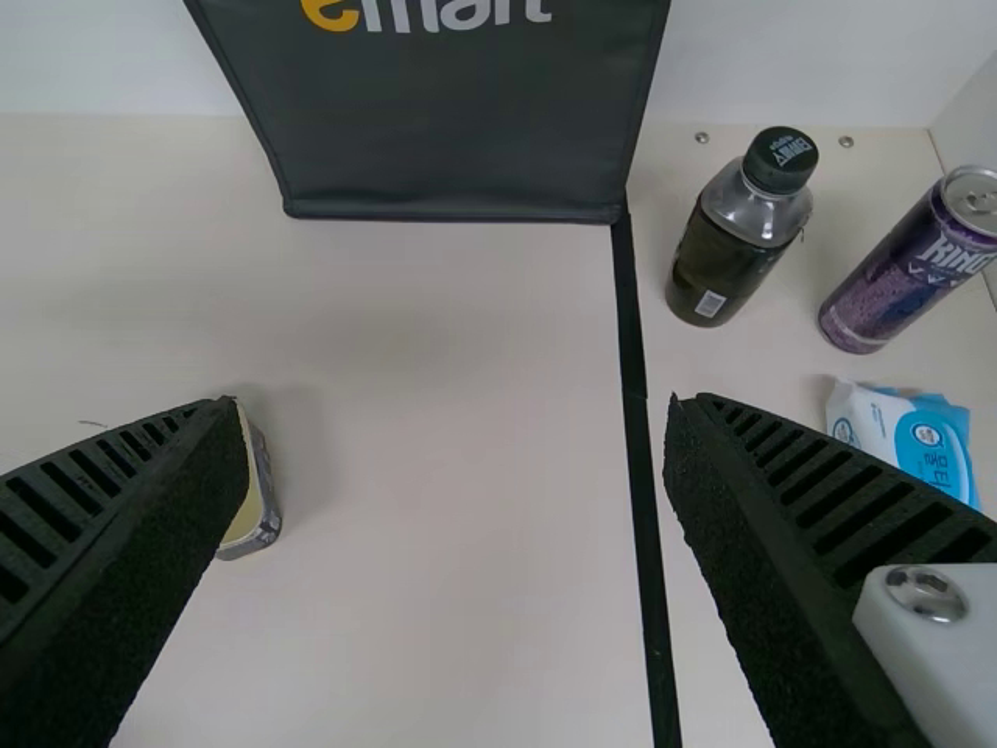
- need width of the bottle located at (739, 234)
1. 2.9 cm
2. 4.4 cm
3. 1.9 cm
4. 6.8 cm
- 4.
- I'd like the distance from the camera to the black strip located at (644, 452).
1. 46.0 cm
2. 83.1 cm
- 1.
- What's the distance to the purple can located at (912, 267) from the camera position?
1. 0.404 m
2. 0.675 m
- 1.
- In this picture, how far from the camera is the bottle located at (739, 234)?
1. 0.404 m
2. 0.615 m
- 1.
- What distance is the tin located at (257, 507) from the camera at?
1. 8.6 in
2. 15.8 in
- 2.
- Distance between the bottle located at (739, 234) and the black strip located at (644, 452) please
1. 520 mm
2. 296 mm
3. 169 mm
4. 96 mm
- 3.
